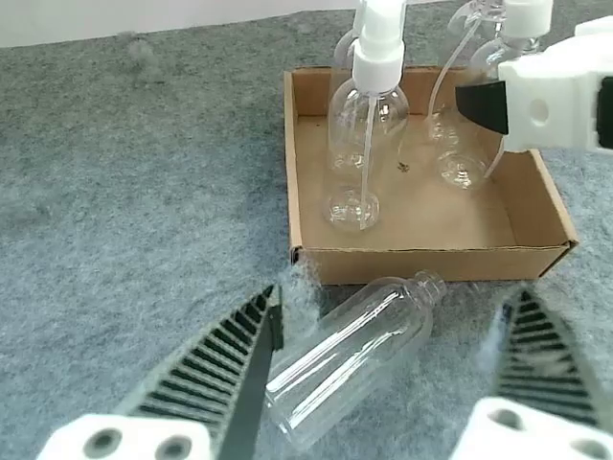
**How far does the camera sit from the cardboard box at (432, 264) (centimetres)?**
24.2

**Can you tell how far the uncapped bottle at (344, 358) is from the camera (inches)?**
9.2

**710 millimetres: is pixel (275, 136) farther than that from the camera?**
no

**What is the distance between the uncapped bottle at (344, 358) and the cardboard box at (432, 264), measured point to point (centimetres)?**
7.1

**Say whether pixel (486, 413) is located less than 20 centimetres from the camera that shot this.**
yes

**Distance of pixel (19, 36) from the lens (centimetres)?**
37.6

